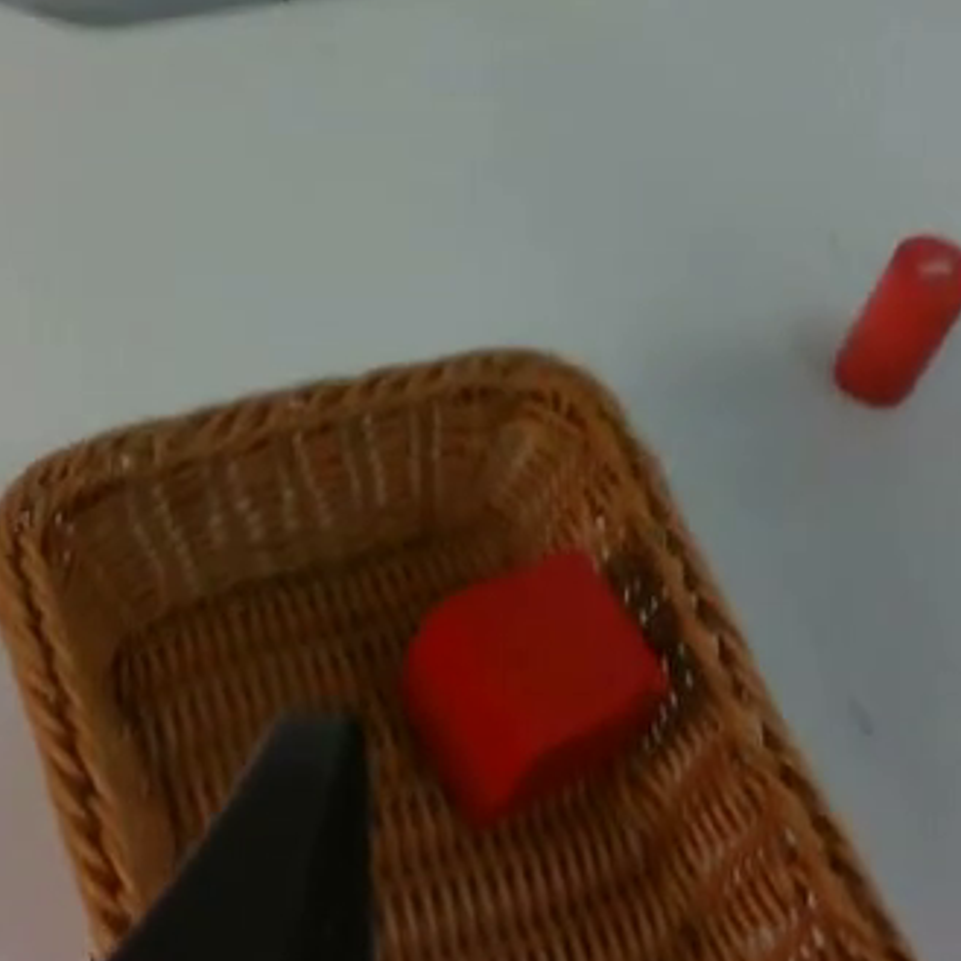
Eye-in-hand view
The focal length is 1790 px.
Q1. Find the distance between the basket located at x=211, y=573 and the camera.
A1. 53.2 centimetres

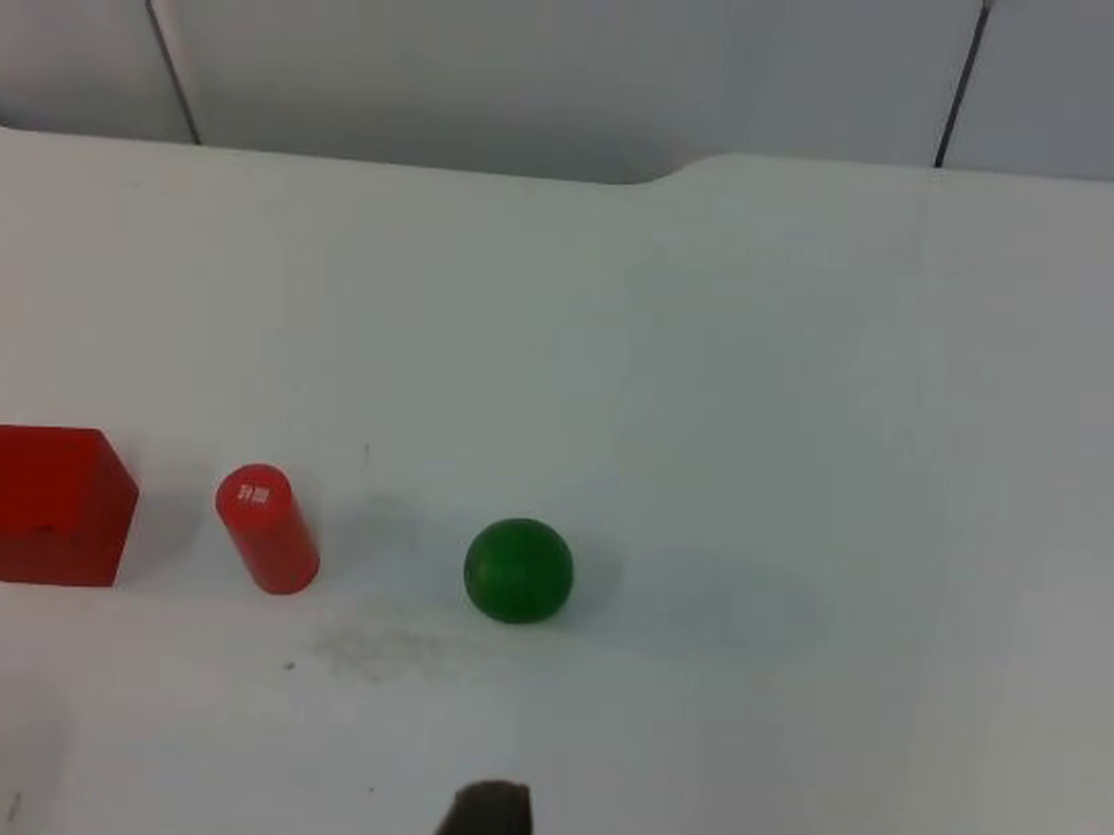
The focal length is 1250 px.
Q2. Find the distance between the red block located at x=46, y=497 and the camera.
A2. 49.4 centimetres

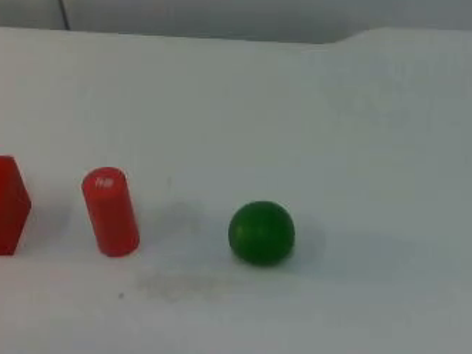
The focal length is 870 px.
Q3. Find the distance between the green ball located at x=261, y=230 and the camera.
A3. 56.4 centimetres

